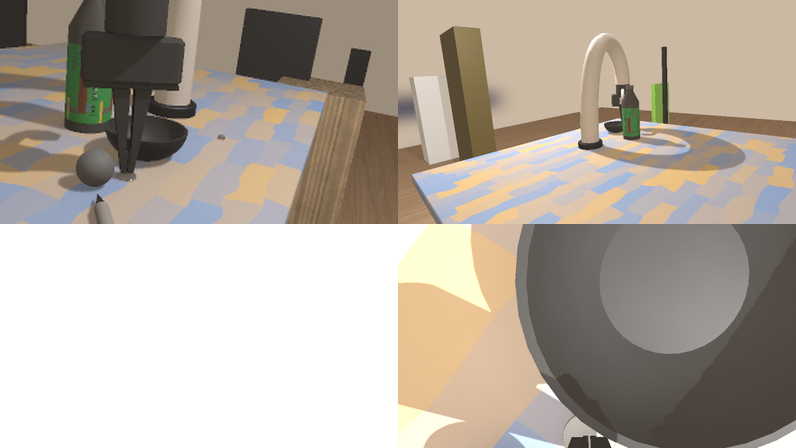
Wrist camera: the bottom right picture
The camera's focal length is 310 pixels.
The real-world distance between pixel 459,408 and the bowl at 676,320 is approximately 0.10 m.
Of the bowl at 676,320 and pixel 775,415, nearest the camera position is pixel 775,415.
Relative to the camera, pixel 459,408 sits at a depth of 0.13 m.
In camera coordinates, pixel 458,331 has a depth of 0.12 m.
